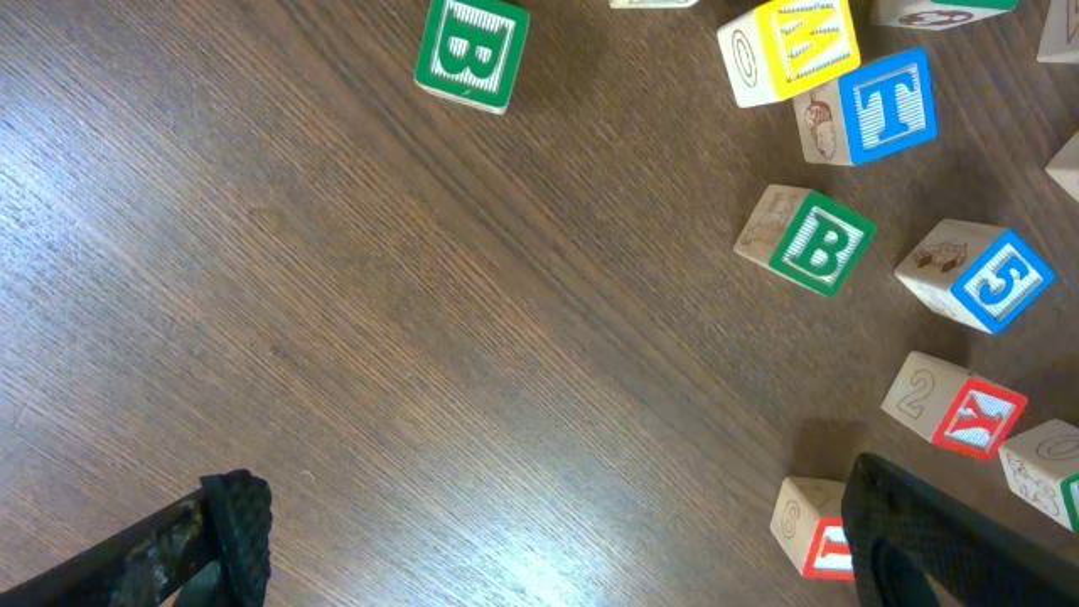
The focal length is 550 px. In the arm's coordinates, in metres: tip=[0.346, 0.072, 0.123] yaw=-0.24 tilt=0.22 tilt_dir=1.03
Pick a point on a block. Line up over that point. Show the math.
Block: pixel (477, 27)
Where the gripper would land: (516, 306)
Offset right in the picture ≈ -0.013 m
Offset up in the picture ≈ 0.097 m
Picture right, in the arm's axes = (cos(yaw), sin(yaw)) = (cos(-0.24), sin(-0.24)) = (0.971, -0.238)
Picture up, in the arm's axes = (-sin(yaw), cos(yaw)) = (0.238, 0.971)
Move = offset right × picture right + offset up × picture up = -0.013 × (0.971, -0.238) + 0.097 × (0.238, 0.971) = (0.010, 0.097) m
New position = tip + move = (0.346, 0.072) + (0.010, 0.097) = (0.356, 0.169) m
Length of the move = √(0.010² + 0.097²) = 0.098 m
Lined up already (within 0.02 m)? 0.098 ≥ 0.02, so no
